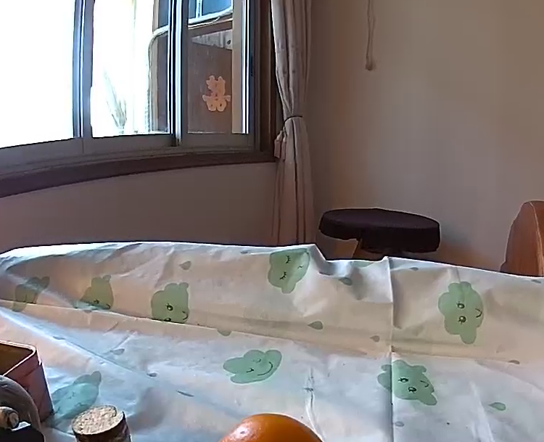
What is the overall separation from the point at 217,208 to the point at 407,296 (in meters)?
1.765

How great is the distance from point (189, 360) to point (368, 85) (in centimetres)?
241.0

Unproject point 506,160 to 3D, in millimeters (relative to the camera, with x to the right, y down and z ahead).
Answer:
(1232, -394, 2150)

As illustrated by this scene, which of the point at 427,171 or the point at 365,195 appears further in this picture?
the point at 365,195

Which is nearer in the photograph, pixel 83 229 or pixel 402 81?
pixel 83 229

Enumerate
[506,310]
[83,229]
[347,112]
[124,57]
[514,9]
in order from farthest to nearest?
1. [347,112]
2. [514,9]
3. [124,57]
4. [83,229]
5. [506,310]

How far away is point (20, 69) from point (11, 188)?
43.8cm

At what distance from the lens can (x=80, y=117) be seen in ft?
4.926

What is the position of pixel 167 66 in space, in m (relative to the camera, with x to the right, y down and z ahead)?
(-0.461, -0.727, 1.921)

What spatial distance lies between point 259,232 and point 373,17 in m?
1.455

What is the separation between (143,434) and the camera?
0.818 feet

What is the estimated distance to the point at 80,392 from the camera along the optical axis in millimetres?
294

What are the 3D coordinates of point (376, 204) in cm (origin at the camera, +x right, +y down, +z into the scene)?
(59.9, -11.1, 254.1)

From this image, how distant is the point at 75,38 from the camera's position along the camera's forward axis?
1.465m

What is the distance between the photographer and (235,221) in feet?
7.311

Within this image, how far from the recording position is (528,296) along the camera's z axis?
1.266ft

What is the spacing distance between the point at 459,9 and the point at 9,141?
2263mm

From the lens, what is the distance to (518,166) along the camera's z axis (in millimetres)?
2118

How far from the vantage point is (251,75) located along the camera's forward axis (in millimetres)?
2352

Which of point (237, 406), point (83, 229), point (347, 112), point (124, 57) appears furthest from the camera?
point (347, 112)

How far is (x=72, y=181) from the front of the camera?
142.9 cm

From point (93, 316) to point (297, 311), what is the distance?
0.207 meters

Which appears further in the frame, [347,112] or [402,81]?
[347,112]
